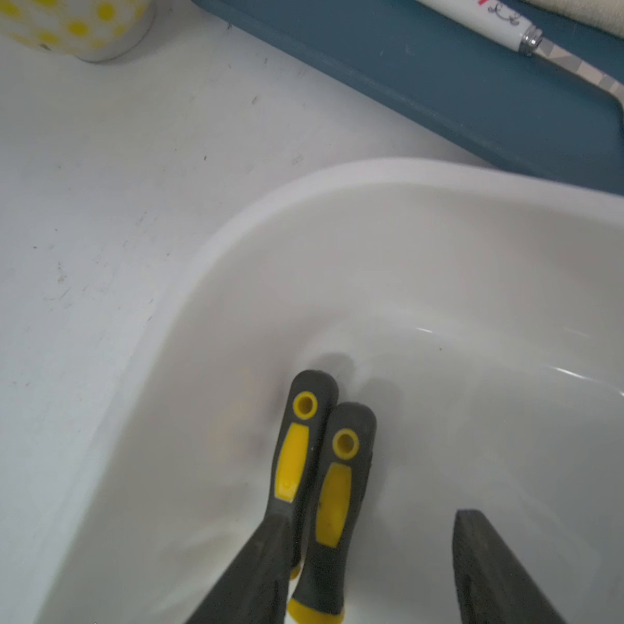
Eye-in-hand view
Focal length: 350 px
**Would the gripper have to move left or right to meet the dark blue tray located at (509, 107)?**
The answer is right.

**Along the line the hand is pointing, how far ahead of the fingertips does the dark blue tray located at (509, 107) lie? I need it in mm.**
Around 103 mm to go.

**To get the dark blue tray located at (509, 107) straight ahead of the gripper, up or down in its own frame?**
Go up.

